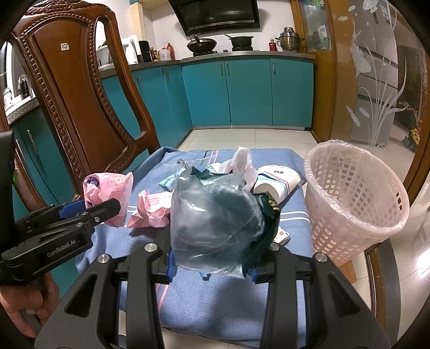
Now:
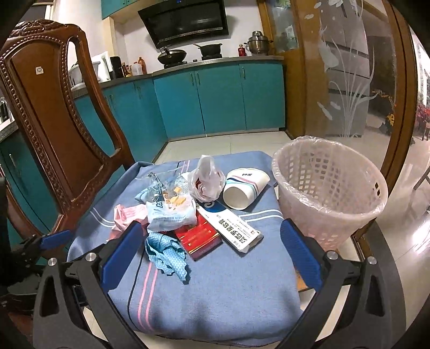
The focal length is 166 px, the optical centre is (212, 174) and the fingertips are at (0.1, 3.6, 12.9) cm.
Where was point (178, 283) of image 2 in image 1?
[197, 279]
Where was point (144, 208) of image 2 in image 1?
[170, 196]
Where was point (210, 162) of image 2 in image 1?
[247, 155]
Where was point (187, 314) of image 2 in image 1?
[202, 312]
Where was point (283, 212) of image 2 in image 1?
[309, 215]
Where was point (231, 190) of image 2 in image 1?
[263, 186]
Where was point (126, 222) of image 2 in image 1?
[150, 210]
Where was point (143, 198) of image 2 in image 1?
[168, 185]
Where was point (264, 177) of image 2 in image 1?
[296, 176]
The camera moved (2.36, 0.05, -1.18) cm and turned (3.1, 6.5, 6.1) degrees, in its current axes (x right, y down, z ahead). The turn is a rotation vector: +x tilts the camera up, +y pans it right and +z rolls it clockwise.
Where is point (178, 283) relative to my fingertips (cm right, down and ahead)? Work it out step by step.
In image 1: (197, 279)
Lens distortion: too large to triangulate
Depth by eye: about 20.0 cm
Right of the camera: about -5.0 cm
Down from the camera: about 16.0 cm
Offset = (right, down, depth) - fingertips = (-5.0, 16.0, 20.0) - (0.1, 3.6, 12.9) = (-5.1, 12.4, 7.1) cm
Between the fingers? no
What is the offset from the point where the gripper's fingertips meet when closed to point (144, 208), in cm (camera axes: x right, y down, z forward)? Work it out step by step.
In image 1: (170, 196)
Lens distortion: small
Corrected for the turn = (170, 196) rotated by (-3.1, -6.5, -6.1) degrees = (152, 212)
Shift in x = 152 - 144 = 8 px, too small to triangulate
Depth by eye: about 26.7 cm
Right of the camera: about -11.8 cm
Down from the camera: about 5.9 cm
Offset = (right, down, depth) - fingertips = (-11.8, 5.9, 26.7) - (0.1, 3.6, 12.9) = (-11.9, 2.3, 13.8) cm
Between the fingers? no
